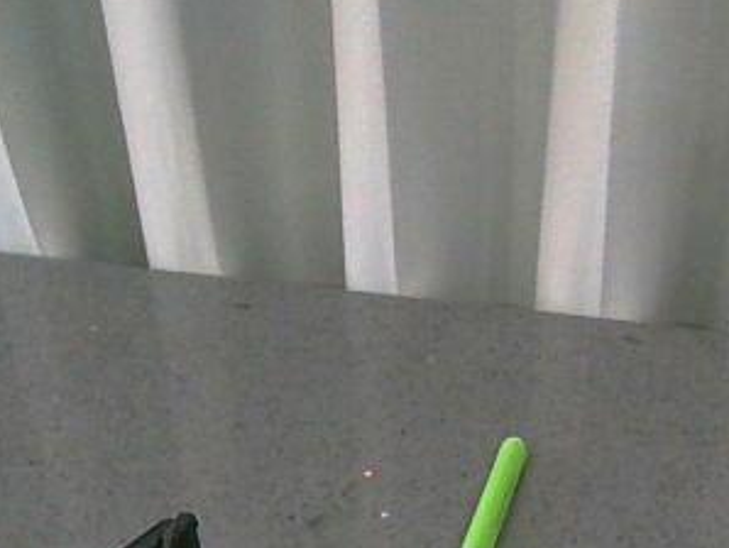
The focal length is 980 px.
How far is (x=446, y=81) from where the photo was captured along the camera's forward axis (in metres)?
0.658

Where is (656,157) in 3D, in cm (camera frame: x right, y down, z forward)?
(19.1, -7.7, 62.9)

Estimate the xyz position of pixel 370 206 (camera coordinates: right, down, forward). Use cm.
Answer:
(0.6, -4.6, 69.6)

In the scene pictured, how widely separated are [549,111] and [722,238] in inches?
6.13

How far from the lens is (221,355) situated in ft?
2.173

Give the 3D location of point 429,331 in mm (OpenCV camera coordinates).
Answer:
(46, 41, 684)

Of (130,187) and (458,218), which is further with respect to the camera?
(130,187)

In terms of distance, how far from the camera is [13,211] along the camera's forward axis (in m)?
0.780

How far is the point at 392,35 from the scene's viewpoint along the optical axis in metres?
0.626

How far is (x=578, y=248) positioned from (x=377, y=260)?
14.5 centimetres

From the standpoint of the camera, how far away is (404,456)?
55.5 cm

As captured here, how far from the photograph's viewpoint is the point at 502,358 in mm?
648

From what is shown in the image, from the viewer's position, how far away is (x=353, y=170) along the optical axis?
2.263 feet

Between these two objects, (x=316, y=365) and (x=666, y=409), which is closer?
(x=666, y=409)

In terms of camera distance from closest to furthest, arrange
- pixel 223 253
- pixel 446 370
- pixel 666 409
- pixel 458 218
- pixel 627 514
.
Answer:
pixel 627 514
pixel 666 409
pixel 446 370
pixel 458 218
pixel 223 253

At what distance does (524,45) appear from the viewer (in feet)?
2.118

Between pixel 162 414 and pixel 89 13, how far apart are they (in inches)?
11.64

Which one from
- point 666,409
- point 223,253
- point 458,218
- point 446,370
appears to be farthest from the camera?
point 223,253

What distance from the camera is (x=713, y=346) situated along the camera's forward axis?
2.139 feet

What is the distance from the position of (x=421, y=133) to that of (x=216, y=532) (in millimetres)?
300

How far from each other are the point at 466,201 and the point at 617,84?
0.152 metres

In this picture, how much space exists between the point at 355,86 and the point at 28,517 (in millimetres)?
327
